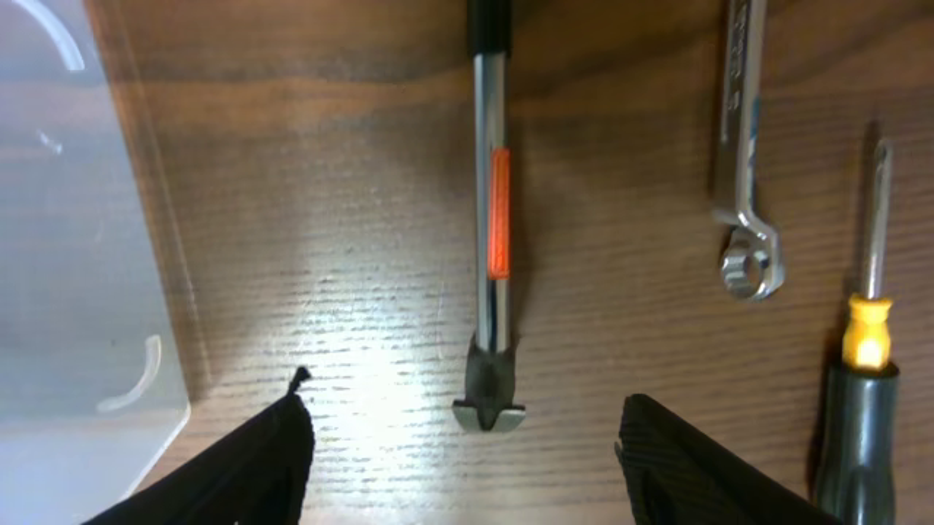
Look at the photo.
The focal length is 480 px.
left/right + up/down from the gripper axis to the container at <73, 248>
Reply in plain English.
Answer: To center the container at <73, 248> on the tool axis, the gripper moves 5.3 inches to the left and 0.3 inches up.
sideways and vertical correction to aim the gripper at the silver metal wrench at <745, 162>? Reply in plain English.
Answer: To point right at the silver metal wrench at <745, 162>, I need to shift 3.2 inches to the right and 1.6 inches up.
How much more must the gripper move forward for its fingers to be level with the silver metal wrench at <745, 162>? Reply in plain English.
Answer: For the fingertips to be even with the silver metal wrench at <745, 162>, the arm must advance 2.6 inches.
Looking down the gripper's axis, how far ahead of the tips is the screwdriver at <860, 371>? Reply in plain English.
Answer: The forward offset of the screwdriver at <860, 371> from the gripper's fingertips along the gripper's axis is 2.2 inches.
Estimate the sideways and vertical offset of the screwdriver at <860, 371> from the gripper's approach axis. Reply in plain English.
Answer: To line the gripper up with the screwdriver at <860, 371> in its own frame, it should move 5.2 inches to the right and 1.1 inches down.
